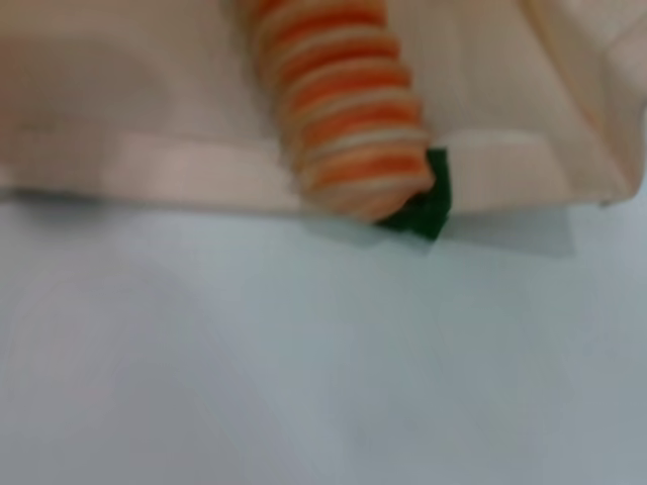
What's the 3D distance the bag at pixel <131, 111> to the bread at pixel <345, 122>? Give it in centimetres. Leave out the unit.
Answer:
8.8
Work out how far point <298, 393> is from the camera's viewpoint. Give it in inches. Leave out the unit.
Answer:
9.5
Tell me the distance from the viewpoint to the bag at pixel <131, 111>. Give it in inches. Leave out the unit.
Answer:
10.0
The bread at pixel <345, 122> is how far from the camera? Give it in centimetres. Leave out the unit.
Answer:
24.2
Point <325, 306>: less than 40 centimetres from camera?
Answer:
yes
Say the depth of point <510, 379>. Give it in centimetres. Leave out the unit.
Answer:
26.7
